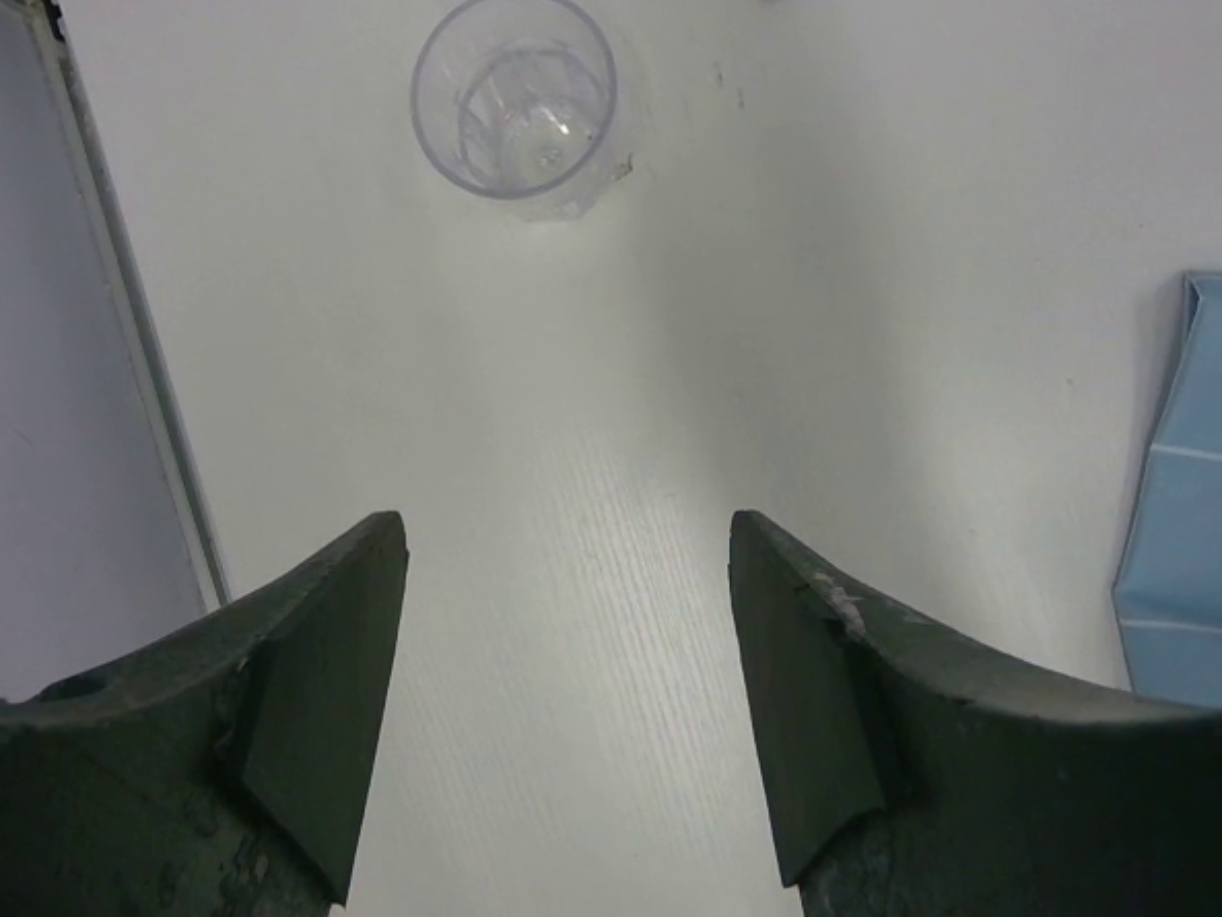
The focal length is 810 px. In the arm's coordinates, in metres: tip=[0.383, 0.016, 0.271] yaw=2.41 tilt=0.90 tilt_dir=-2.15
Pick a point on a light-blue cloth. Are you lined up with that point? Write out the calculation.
Light-blue cloth: at (1169, 582)
Going straight down, the gripper lands at: (665, 464)
Gap right in the picture ~ 0.227 m
Gap up in the picture ~ -0.054 m
Picture right, in the arm's axes = (cos(yaw), sin(yaw)) = (cos(2.41), sin(2.41)) = (-0.744, 0.668)
Picture up, in the arm's axes = (-sin(yaw), cos(yaw)) = (-0.668, -0.744)
Move = gap right * picture right + gap up * picture up = 0.227 * (-0.744, 0.668) + (-0.054) * (-0.668, -0.744) = (-0.133, 0.192) m
Goal = tip + move = (0.383, 0.016) + (-0.133, 0.192) = (0.250, 0.208) m
Length of the move = sqrt((-0.133)**2 + 0.192**2) = 0.234 m
Lined up (within 0.02 m)? 0.234 >= 0.02, so no
